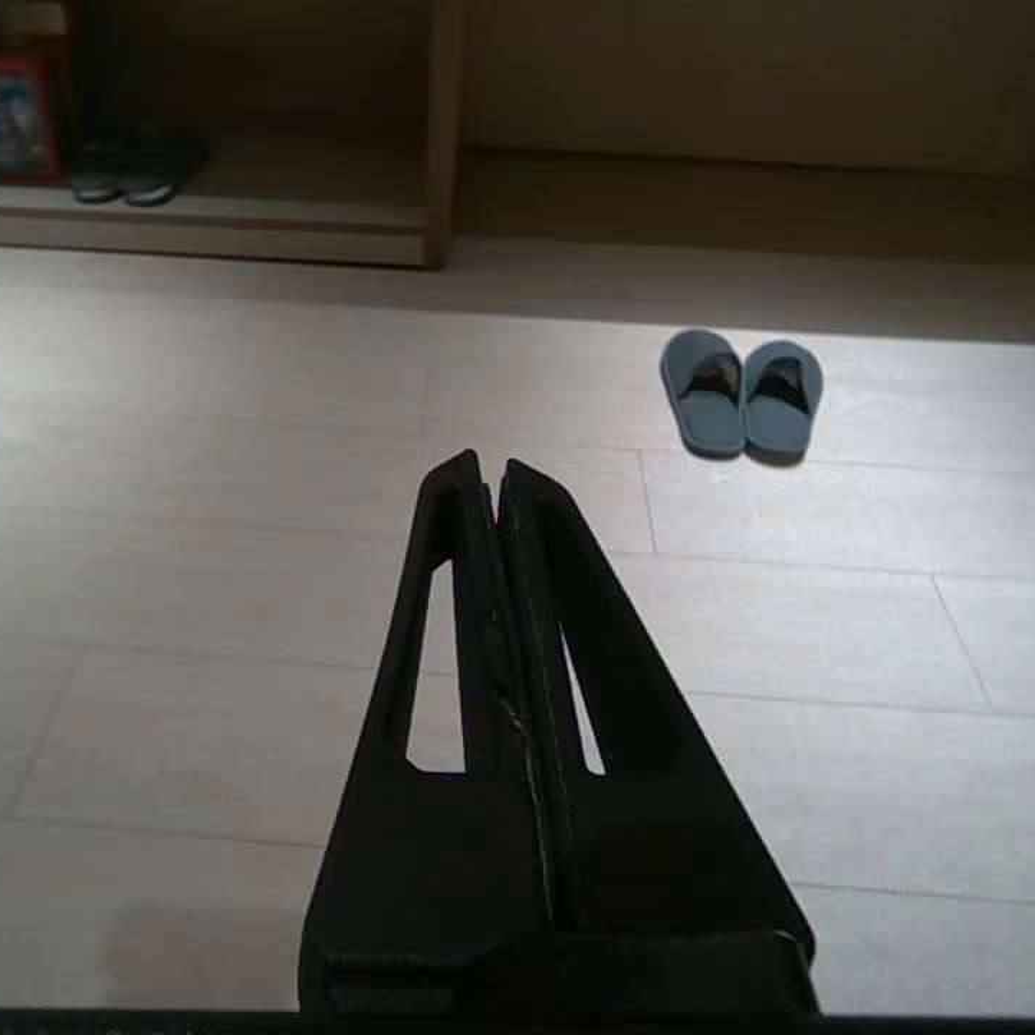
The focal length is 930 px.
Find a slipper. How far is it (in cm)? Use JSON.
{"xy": [700, 368], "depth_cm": 128.0}
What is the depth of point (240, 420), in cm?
123.2
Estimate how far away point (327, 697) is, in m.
0.909
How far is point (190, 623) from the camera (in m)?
0.973
